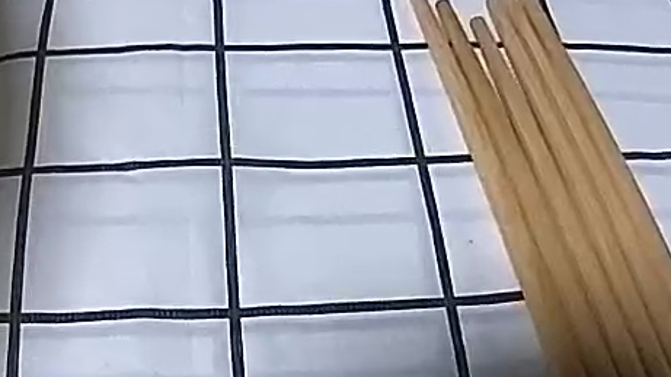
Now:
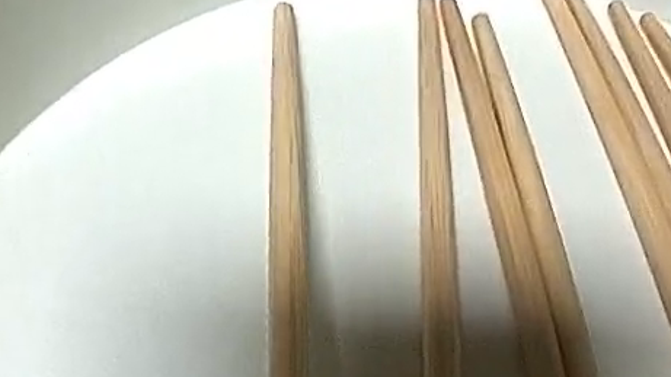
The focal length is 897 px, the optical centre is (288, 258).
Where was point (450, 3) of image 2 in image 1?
out of view
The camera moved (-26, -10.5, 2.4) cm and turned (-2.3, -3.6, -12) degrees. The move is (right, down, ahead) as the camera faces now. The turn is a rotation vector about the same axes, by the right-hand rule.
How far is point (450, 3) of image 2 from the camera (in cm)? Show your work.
In image 1: out of view, so can't triangulate
Estimated depth ≈ 19.6 cm
